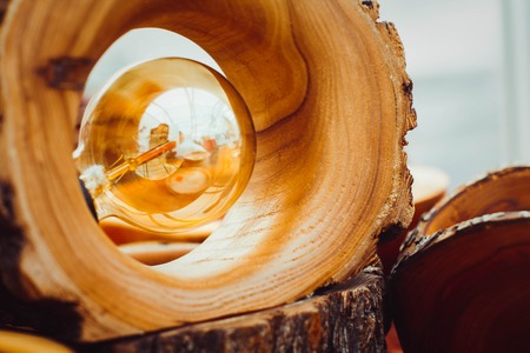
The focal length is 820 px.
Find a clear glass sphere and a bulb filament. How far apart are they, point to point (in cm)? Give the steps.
Clear glass sphere: pixel (165, 145), depth ≈ 44.8 cm
Bulb filament: pixel (139, 160), depth ≈ 44.6 cm
Offset across the image ≈ 1.6 cm
Depth offset = 44.8 − 44.6 = 0.2 cm
Distance = √(offset across the image² + depth offset²) = √(1.6² + 0.2²) = 1.6 cm
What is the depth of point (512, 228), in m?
0.422
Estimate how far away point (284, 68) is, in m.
0.461
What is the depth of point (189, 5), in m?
0.432
